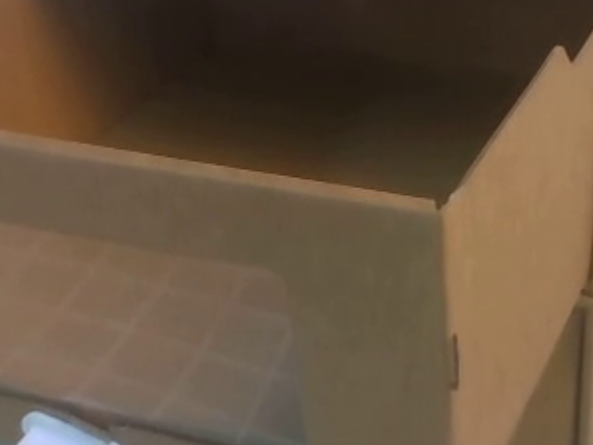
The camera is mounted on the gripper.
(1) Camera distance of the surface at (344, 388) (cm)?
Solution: 34
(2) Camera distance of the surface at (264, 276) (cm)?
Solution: 33
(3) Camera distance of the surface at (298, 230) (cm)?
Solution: 31
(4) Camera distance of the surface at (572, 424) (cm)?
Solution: 49
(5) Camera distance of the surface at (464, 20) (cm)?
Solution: 62
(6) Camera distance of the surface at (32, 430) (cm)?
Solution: 41
